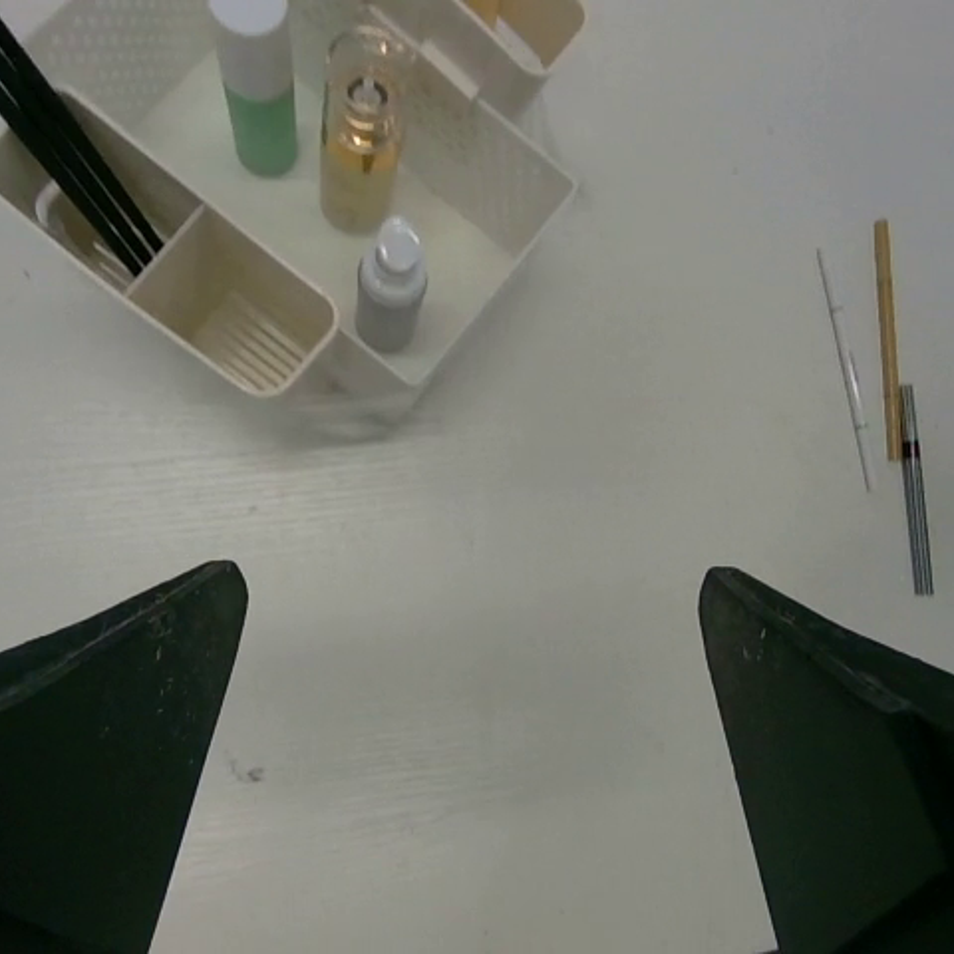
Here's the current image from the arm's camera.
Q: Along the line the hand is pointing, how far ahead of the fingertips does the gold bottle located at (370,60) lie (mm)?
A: ~254 mm
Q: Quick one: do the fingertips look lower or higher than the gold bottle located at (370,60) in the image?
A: lower
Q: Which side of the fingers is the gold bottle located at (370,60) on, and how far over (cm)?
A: left 4.9 cm
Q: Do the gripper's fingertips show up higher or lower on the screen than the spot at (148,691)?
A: higher
